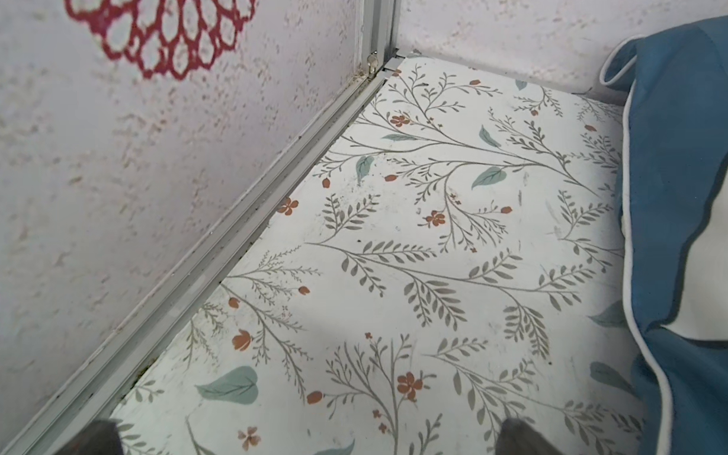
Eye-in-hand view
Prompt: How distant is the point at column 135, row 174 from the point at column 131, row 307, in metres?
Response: Roughly 0.088m.

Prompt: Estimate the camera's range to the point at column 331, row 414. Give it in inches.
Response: Its depth is about 7.8in.

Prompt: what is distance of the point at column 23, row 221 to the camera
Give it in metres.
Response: Close to 0.191m.

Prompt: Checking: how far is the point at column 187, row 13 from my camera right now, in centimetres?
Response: That's 22.9cm.

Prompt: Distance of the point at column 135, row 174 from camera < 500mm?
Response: yes

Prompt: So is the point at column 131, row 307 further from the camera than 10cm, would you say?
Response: yes

